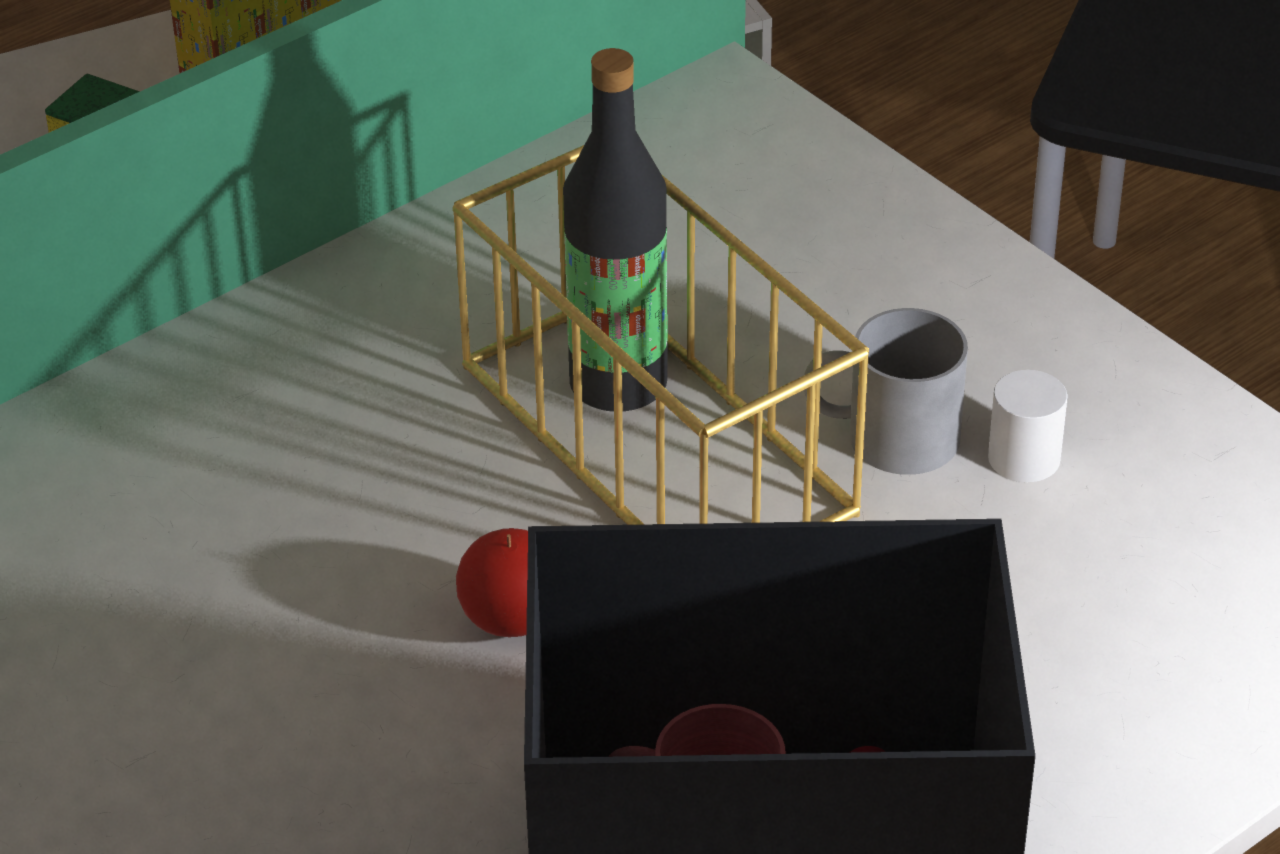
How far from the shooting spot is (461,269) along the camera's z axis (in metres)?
2.344

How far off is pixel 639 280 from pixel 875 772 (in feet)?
1.889

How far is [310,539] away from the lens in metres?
2.274

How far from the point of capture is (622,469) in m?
2.256

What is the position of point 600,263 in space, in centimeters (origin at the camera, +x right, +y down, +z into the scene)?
(-2.9, -12.0, 227.7)

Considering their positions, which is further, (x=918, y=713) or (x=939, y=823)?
(x=918, y=713)

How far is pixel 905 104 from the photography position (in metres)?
4.001

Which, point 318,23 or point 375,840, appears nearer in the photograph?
point 375,840

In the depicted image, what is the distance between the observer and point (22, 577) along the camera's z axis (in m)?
2.248

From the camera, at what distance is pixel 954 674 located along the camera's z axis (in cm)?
205.7

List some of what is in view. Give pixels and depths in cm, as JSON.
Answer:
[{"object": "mug", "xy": [907, 390], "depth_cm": 226.3}, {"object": "bottle", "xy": [616, 241], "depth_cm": 226.2}]

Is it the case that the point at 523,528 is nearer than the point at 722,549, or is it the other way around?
the point at 722,549

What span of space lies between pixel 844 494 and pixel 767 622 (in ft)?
0.939

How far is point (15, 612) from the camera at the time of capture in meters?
2.222

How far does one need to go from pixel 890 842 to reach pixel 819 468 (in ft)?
1.618

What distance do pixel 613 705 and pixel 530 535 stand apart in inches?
6.73

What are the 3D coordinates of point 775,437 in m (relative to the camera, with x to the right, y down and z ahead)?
(0.102, 0.008, 2.337)

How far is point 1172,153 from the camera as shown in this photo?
3175 millimetres
